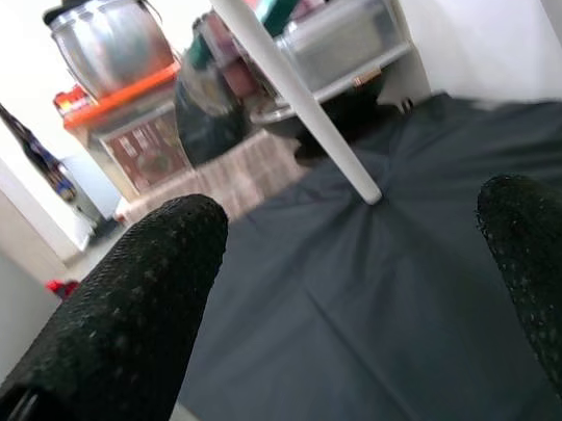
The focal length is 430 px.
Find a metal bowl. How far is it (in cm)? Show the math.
Position in the image: (110, 42)
Edges: (67, 64), (154, 20)
Apparent span = √((154 − 67)² + (64 − 20)²) = 97 px
Physical span ≈ 23.1 cm
Distance = focal length × physical span / apparent span = 430 × 23.1 / 97 = 102.4 cm
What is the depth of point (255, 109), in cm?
107.8
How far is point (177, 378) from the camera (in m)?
0.072
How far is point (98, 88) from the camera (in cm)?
103.3
